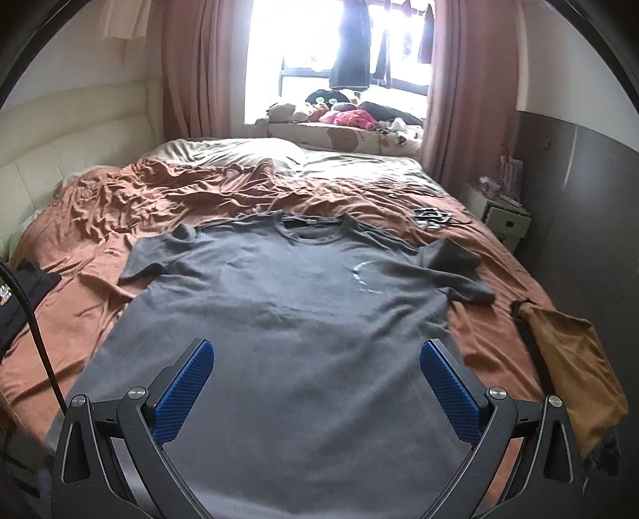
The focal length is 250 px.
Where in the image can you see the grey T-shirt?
[288, 304]

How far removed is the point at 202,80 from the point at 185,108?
0.224 metres

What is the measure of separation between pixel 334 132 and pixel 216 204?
1085mm

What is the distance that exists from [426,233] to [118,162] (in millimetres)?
1611

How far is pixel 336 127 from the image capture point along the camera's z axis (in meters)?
1.436

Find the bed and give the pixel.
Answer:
[100, 192]

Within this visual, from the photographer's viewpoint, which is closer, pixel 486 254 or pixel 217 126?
pixel 486 254

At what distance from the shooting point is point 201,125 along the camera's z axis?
1332mm

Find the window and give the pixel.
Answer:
(309,40)

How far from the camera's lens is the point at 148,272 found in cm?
44.1

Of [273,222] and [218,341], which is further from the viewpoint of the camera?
[273,222]

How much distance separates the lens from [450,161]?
1.347 m

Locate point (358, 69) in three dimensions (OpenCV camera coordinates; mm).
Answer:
(301, -1461, 1428)

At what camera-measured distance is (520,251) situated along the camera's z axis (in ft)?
4.220

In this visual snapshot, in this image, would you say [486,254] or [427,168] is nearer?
[486,254]

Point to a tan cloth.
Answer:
[575, 363]

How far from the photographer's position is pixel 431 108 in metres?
1.224

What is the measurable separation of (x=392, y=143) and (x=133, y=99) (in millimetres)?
1748

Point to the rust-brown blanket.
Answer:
[92, 236]

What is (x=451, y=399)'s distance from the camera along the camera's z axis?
0.079 m

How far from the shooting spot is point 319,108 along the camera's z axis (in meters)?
1.658

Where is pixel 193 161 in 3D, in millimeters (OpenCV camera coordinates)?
(-590, -503, 1025)
